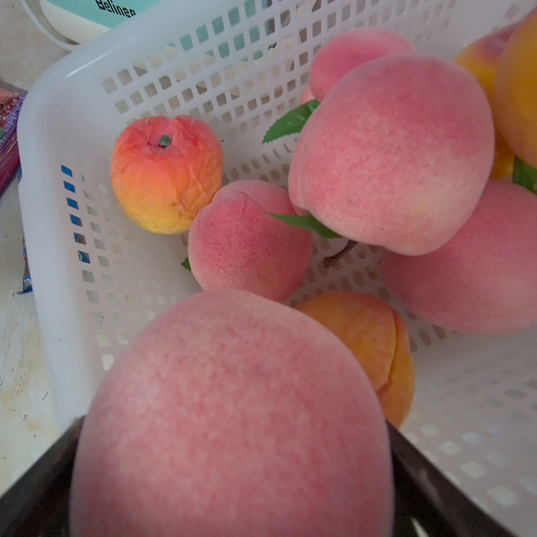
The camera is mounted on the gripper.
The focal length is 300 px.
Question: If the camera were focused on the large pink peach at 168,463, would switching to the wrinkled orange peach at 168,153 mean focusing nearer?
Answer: no

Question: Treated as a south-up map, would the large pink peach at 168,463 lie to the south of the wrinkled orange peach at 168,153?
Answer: no

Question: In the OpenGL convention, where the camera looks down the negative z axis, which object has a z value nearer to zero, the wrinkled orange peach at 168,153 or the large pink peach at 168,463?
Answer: the large pink peach

